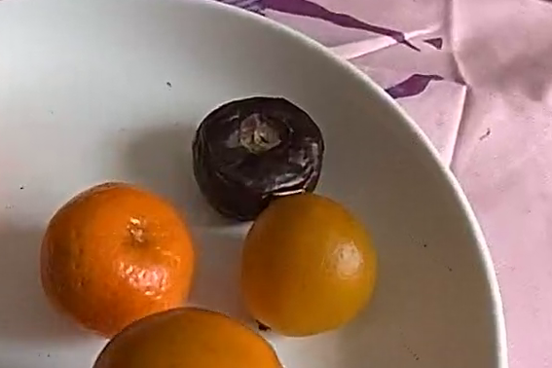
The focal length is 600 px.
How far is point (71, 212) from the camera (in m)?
0.149
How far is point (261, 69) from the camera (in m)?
0.202
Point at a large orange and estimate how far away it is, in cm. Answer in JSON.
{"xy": [115, 261], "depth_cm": 14.3}
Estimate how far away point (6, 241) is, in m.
0.189
